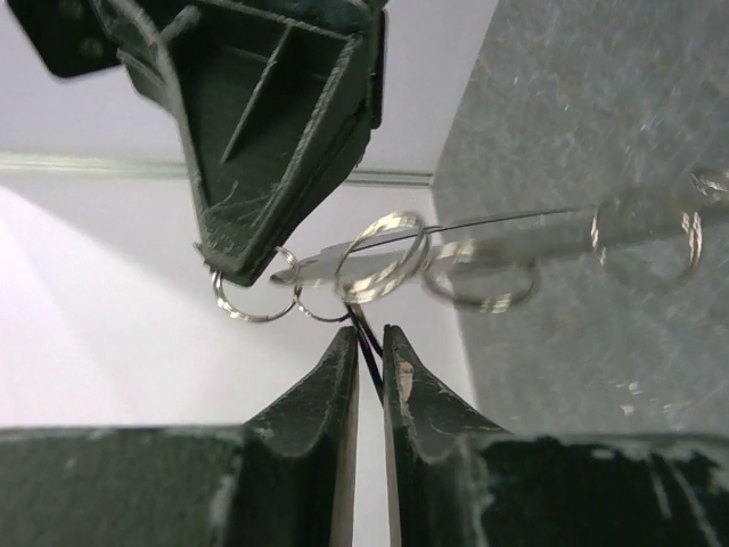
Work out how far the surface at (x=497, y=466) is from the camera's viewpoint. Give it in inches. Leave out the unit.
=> 1.3
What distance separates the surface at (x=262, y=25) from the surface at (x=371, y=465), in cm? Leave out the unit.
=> 71.8
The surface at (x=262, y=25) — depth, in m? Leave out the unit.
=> 0.156
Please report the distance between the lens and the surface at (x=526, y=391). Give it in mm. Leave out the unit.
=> 639
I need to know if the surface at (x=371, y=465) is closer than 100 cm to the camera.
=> Yes
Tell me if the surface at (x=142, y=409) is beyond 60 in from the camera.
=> No
